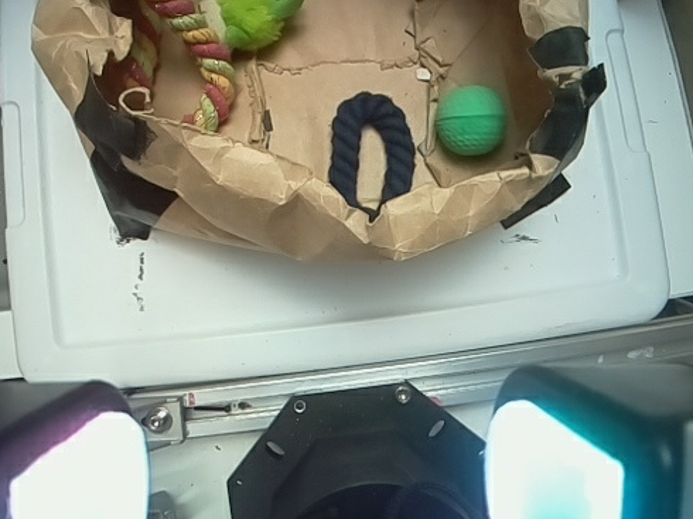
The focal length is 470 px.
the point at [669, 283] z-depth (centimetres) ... 31.0
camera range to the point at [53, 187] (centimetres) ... 28.2
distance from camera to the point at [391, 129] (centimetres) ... 28.7
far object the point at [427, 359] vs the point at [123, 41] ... point at [427, 359]
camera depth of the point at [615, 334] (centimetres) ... 30.5
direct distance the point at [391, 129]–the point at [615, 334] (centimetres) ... 19.3
